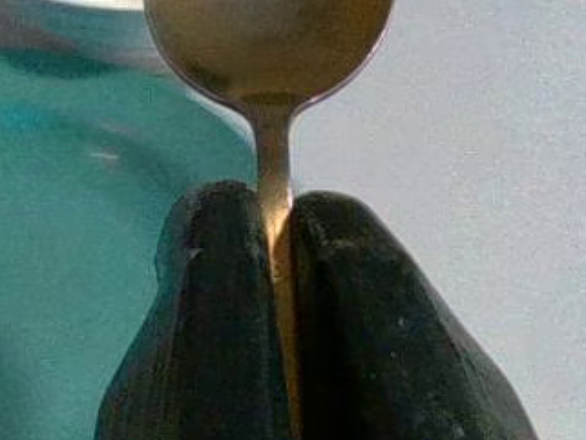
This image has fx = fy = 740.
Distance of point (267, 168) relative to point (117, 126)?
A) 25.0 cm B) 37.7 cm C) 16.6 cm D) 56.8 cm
C
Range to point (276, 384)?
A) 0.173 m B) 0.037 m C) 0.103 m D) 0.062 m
D
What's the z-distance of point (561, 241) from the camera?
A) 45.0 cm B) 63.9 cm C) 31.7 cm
C
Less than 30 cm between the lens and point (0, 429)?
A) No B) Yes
B
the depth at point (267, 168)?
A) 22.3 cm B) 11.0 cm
B
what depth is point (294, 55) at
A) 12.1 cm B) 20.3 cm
A
